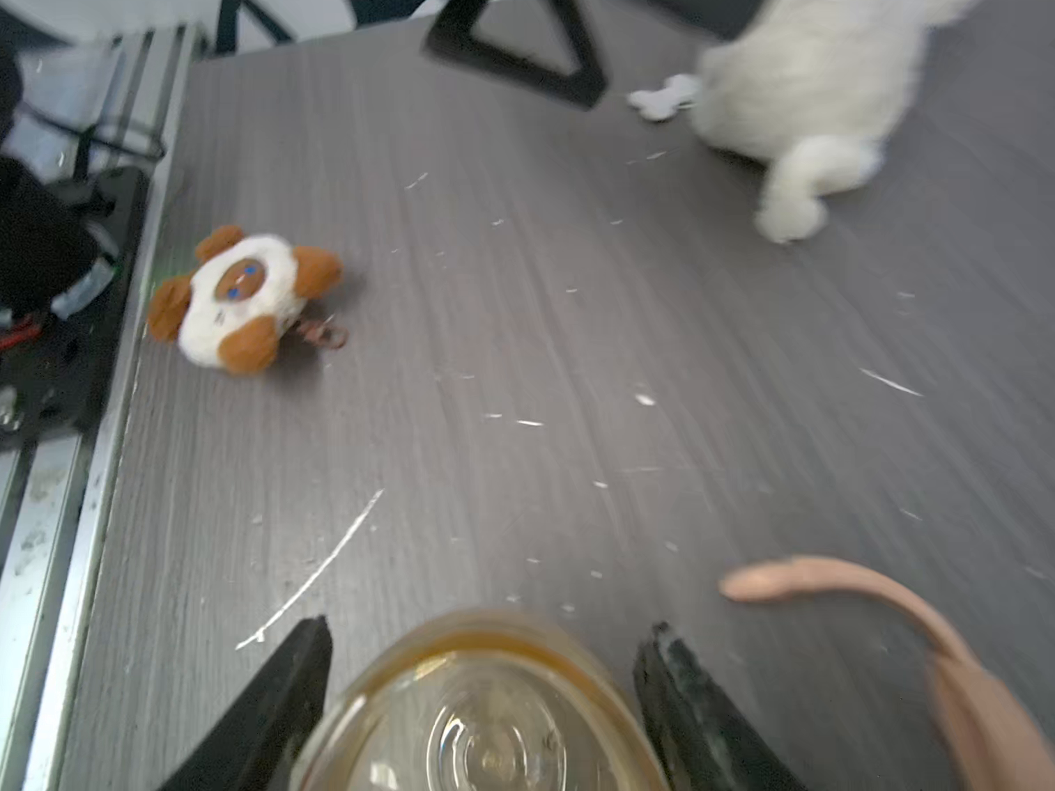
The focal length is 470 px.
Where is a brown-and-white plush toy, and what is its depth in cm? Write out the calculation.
Location: (224, 311)
Edges: (233, 373), (269, 234)
Span in pixels = sqrt((269 - 233)^2 + (373 - 234)^2) = 144 px
Real span ≈ 7.3 cm
Distance from the camera = focal length * real span / span in pixels = 470 * 7.3 / 144 = 23.8 cm
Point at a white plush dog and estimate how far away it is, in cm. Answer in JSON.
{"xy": [805, 97], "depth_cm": 23.3}
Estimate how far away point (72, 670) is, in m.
0.185
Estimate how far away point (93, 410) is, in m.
0.236
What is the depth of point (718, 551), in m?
0.190
